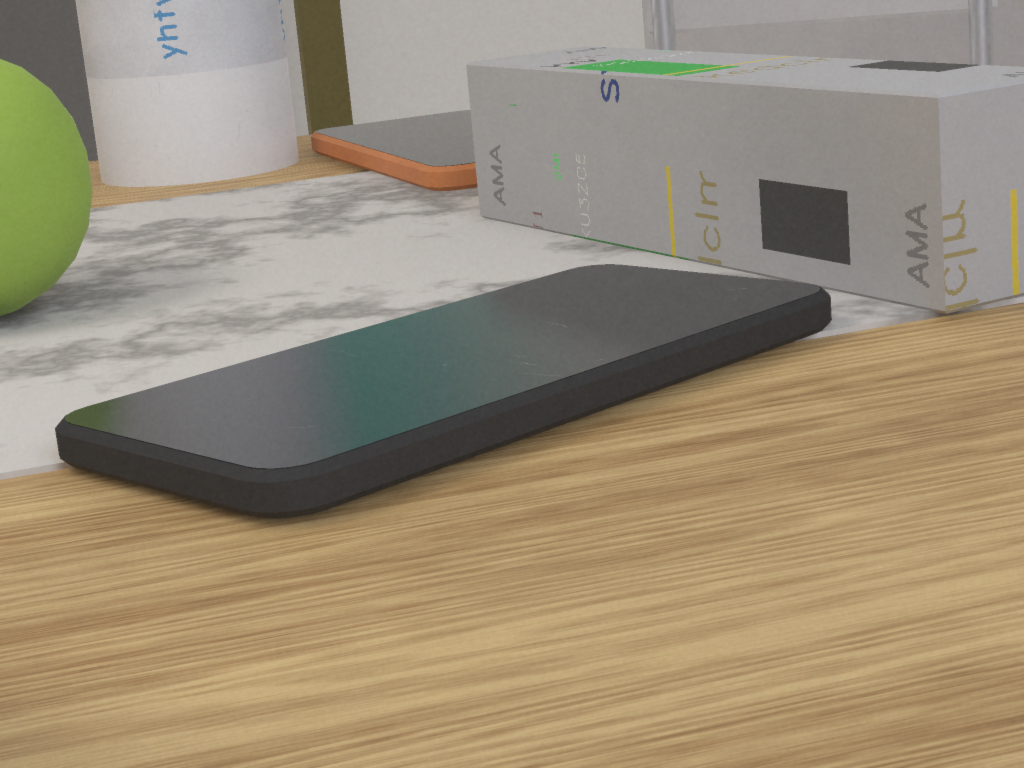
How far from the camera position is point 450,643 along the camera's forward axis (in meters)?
0.254

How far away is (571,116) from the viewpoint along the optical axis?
516 mm

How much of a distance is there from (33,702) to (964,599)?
0.121m

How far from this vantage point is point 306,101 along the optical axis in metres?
3.520

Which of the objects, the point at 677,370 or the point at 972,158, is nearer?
the point at 677,370

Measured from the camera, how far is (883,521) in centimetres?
28.5

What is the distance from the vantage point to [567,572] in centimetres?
27.6

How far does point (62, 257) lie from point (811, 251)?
0.600 feet

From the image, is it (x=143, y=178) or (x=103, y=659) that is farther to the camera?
(x=143, y=178)

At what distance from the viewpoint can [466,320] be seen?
40.0cm

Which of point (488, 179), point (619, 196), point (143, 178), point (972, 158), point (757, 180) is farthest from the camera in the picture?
point (143, 178)

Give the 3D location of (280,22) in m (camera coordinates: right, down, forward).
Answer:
(-0.087, -0.136, 0.730)

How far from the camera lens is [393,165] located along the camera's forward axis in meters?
0.662

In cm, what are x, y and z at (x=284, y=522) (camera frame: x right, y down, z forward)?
(-3.6, 2.2, 31.0)

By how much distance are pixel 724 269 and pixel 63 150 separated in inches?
6.41

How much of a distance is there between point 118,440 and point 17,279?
147 mm

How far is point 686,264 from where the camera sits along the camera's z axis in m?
0.478
